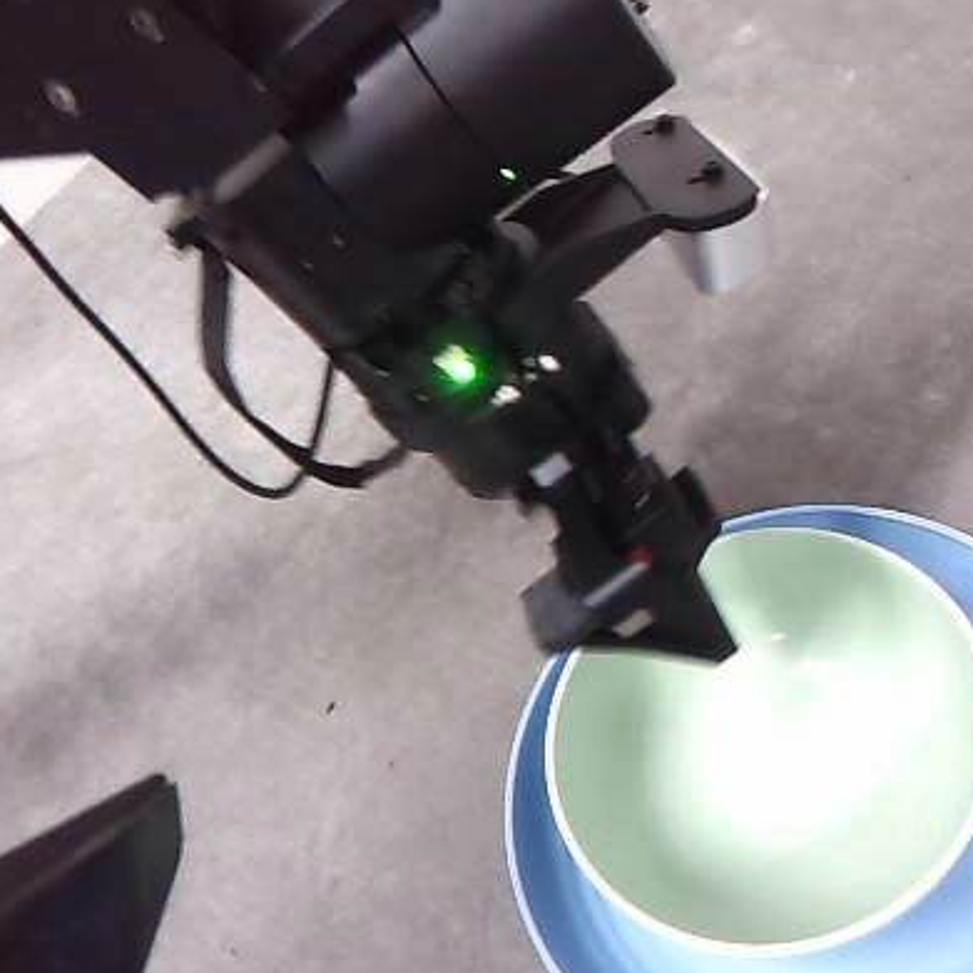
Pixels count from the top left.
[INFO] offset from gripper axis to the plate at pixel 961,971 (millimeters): right: 107; down: 165
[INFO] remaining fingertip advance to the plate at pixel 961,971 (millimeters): 157
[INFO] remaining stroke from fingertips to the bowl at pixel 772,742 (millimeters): 231
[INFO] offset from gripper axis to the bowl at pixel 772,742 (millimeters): right: 62; down: 133
